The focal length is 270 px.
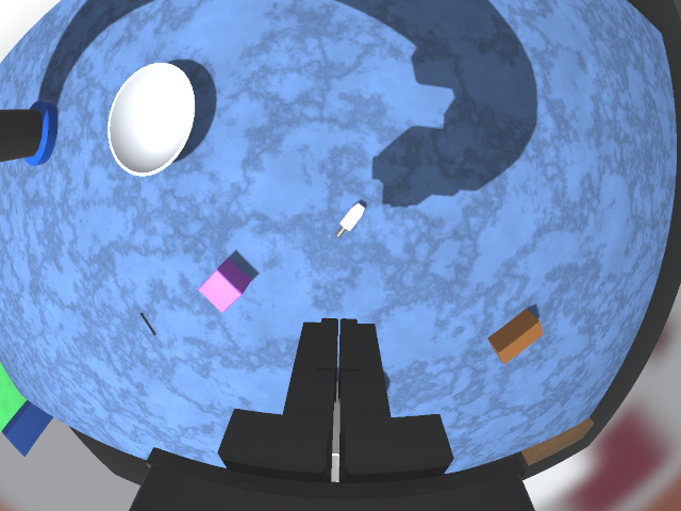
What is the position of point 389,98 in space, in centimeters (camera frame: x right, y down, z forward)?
(4.2, -13.4, 20.3)

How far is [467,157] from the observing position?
22.0cm

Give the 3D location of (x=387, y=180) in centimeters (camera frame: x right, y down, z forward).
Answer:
(4.1, -6.5, 22.7)

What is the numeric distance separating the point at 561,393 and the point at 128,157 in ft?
2.439

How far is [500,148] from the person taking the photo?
0.217m

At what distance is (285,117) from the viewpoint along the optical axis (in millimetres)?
207

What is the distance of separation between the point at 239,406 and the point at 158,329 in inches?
6.02

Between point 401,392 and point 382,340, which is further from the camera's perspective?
point 401,392

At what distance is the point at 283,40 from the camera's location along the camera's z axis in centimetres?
18.2

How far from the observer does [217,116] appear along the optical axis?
0.665 ft

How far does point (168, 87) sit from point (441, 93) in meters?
0.249

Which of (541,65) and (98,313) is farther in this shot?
(98,313)

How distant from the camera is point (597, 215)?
240mm

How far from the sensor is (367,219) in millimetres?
239

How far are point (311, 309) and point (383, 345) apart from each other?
9.1 centimetres

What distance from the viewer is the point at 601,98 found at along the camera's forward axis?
0.187 m

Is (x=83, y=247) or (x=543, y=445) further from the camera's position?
(x=543, y=445)
